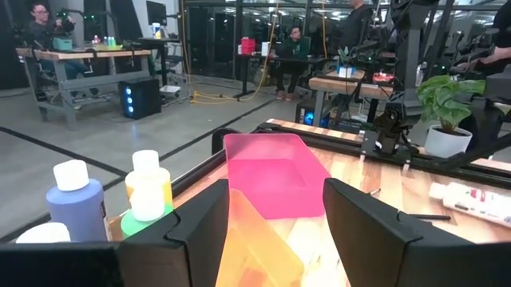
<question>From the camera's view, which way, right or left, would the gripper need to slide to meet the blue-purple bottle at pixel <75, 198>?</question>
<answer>left</answer>
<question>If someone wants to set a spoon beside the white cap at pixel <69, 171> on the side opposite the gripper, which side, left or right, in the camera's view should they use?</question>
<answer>left</answer>
